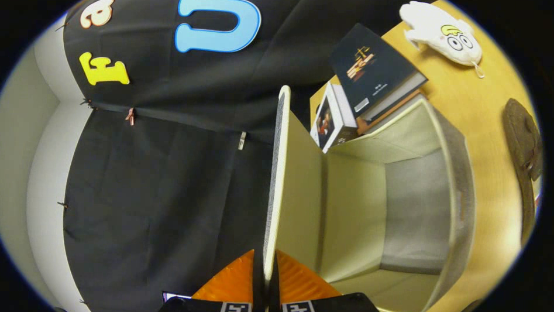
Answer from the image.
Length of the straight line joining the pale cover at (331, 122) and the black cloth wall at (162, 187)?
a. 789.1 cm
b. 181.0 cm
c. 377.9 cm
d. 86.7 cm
d
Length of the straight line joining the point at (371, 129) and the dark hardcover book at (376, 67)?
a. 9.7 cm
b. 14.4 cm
b
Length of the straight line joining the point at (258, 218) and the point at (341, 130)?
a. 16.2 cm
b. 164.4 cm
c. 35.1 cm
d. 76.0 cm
d
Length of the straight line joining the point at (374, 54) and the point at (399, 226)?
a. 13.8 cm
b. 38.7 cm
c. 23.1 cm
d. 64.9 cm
b
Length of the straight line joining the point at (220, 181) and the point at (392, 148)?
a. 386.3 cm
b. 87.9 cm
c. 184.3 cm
b
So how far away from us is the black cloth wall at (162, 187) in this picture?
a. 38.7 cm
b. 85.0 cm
b
